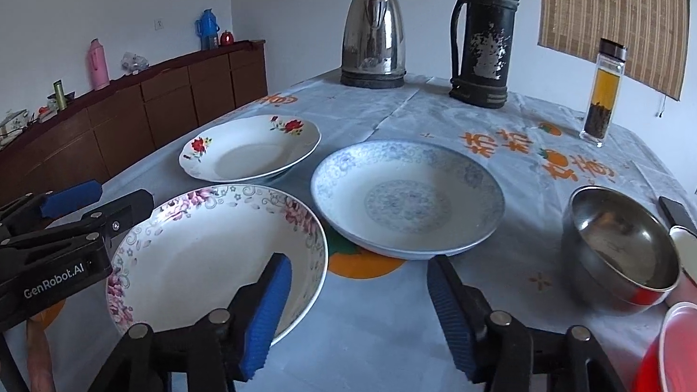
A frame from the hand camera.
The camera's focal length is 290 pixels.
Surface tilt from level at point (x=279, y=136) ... 30 degrees
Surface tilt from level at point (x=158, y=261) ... 19 degrees
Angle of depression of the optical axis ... 36 degrees
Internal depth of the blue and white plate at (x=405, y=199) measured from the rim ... 2.7 cm
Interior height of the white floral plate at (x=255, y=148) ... 2.4 cm
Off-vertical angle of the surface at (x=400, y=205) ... 88 degrees
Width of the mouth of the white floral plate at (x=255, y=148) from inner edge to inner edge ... 15.6 cm
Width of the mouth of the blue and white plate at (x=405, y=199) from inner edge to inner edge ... 16.6 cm
